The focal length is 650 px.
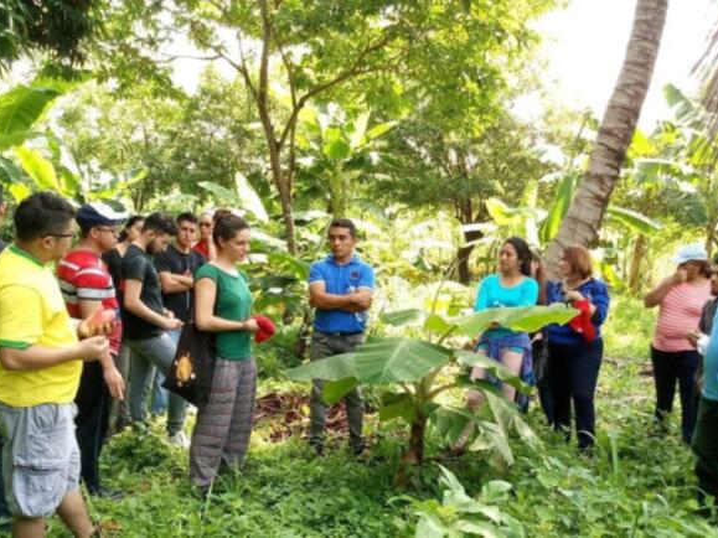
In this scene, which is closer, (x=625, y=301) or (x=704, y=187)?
(x=704, y=187)

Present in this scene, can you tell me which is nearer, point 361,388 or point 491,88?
point 361,388

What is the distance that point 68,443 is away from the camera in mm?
2717

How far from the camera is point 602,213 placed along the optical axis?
4.73 m

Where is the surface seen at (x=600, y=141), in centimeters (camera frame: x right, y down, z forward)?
(179, -94, 472)

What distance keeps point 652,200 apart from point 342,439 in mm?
13413

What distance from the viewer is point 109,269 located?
449 centimetres

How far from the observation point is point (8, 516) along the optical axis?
3.20 metres

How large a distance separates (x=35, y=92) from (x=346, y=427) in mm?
4738

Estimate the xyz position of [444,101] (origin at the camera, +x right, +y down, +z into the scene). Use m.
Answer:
(0.86, -1.68, 6.45)

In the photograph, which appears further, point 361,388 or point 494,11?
point 494,11

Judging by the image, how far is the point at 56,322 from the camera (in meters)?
2.62

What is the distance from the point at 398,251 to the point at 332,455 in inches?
179

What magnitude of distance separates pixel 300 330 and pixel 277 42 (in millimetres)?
3060

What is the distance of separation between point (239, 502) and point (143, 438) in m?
1.51

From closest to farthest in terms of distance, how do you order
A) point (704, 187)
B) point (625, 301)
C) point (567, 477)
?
1. point (567, 477)
2. point (704, 187)
3. point (625, 301)

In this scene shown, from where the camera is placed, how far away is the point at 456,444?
3.98 m

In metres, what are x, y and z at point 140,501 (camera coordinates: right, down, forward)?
(-1.14, 1.22, 3.46)

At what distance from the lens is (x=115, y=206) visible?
7983 mm

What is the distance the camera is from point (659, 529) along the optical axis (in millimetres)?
2697

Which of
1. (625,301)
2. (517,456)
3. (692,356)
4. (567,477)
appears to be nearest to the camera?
(567,477)

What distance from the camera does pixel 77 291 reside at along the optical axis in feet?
10.4

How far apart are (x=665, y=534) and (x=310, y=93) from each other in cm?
528
